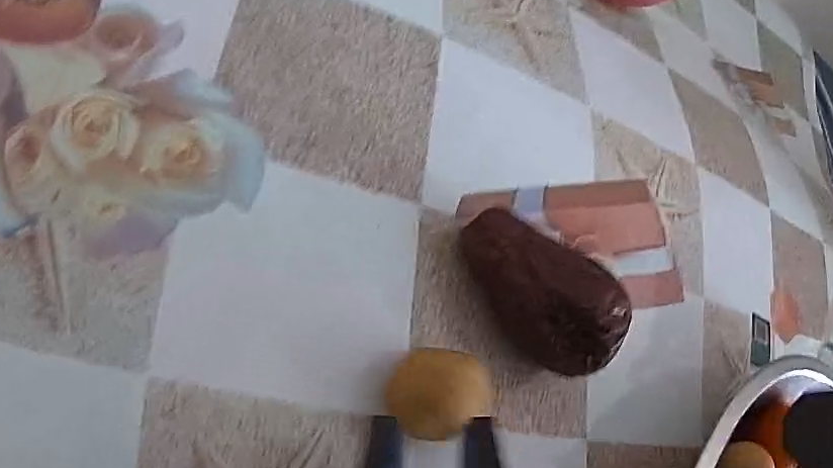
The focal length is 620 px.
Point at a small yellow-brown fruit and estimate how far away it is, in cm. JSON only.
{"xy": [440, 405], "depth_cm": 14.7}
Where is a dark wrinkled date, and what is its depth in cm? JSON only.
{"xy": [546, 302], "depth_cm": 16.2}
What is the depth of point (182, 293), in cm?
13.7
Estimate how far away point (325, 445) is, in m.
0.14
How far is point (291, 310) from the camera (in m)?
0.15
